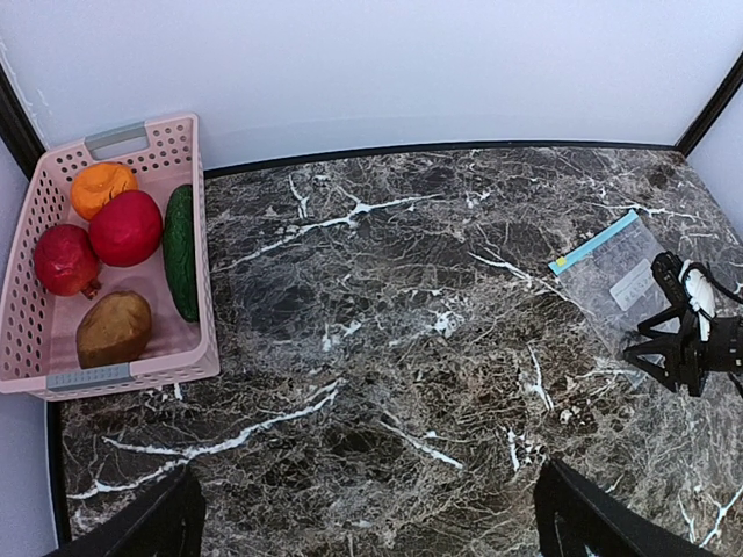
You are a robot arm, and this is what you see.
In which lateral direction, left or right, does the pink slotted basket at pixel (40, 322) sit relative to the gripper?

Left.

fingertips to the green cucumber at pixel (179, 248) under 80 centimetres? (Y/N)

Y.

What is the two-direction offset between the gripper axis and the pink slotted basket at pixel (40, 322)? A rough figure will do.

33 centimetres to the left, 8 centimetres down.

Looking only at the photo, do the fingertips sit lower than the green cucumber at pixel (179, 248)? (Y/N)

Y.

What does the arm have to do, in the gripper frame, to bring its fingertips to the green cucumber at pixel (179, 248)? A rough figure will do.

18 centimetres to the left, 3 centimetres down, 27 centimetres forward.

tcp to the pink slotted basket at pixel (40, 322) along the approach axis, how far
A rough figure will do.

21 centimetres.

